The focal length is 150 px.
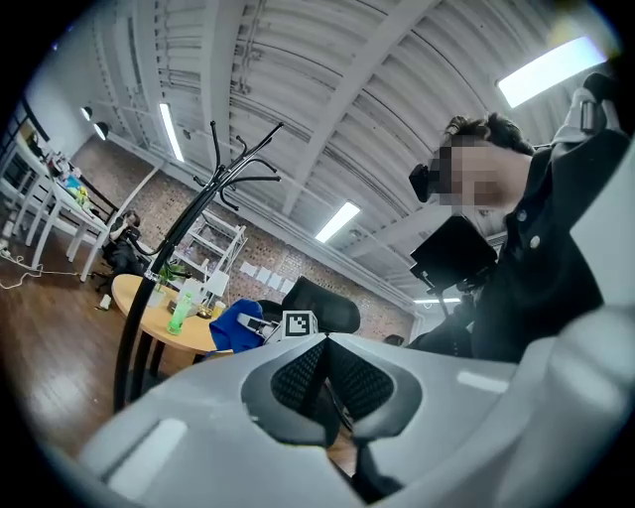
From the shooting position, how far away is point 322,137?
1391 millimetres

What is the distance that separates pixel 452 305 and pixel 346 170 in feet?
13.455

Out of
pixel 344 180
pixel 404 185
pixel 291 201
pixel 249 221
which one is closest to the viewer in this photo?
pixel 404 185

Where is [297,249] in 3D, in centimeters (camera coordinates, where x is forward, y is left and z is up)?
(339.1, 55.6, 16.8)

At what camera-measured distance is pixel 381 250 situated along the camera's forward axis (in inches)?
122.12

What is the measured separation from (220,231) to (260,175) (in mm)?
1435

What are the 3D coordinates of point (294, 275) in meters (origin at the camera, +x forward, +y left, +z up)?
(3.216, 0.594, -0.402)

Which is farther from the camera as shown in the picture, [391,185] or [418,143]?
[391,185]

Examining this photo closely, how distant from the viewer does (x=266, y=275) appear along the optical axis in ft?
9.776

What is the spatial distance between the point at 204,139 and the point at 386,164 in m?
3.133

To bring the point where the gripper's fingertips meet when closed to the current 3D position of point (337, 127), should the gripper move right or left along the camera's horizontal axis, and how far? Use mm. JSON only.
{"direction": "right", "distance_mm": 183}

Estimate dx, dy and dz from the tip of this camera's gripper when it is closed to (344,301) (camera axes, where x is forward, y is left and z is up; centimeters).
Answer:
(53.7, -9.5, -14.3)

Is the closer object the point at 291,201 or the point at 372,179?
the point at 372,179

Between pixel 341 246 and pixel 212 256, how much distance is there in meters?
2.895

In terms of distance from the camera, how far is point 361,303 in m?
3.752

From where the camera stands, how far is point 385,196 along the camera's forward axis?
6.639 feet

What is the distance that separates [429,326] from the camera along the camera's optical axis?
3643 millimetres

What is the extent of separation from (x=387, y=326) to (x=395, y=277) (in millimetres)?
1595

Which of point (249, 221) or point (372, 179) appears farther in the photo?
point (249, 221)

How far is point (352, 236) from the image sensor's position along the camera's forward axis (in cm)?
317.2

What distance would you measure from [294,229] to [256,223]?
0.861 meters

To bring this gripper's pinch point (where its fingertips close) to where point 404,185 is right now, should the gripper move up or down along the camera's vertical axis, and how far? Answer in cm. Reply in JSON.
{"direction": "up", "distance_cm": 100.9}

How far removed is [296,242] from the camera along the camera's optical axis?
3352 mm

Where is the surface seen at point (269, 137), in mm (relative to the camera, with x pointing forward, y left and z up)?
(529, 226, 518)

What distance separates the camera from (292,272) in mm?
3216

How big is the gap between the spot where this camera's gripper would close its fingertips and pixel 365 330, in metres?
4.122

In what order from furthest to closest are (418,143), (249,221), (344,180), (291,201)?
(249,221) > (291,201) > (344,180) > (418,143)
